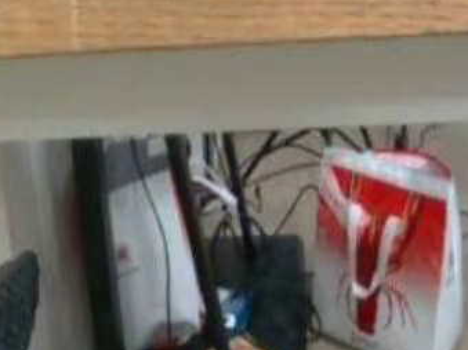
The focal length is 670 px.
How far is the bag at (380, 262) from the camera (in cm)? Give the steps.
True size ≈ 31.3 cm
Endpoints: (315, 260), (460, 266)
Apparent size = √((460 − 315)² + (266 − 260)²) = 145 px
Distance from the camera = focal length × true size ÷ apparent size = 670 × 31.3 ÷ 145 = 144.6 cm
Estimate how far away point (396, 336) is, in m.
1.429
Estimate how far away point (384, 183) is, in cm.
136.9
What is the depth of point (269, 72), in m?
0.232
